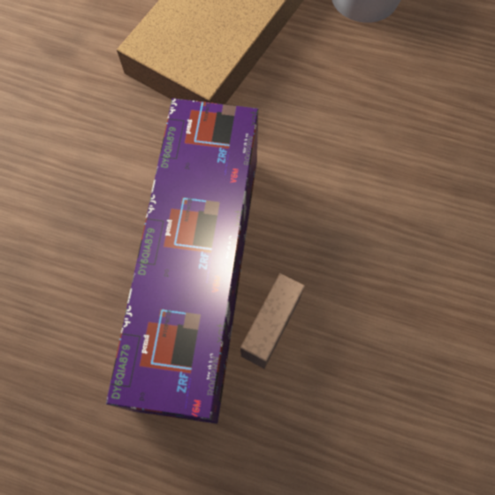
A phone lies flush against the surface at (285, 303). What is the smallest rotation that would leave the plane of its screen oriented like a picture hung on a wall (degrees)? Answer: ~90°
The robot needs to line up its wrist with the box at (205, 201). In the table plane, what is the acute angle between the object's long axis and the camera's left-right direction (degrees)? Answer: ~82°
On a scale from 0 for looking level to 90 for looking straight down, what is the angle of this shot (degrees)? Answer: ~70°
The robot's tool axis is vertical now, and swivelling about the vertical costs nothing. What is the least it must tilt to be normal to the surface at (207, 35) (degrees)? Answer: ~0°
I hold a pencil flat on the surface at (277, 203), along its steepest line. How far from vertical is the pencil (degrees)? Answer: ~90°
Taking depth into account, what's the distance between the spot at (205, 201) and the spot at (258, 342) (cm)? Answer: ~10.2 cm
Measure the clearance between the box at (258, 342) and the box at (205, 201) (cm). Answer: ~1.0 cm
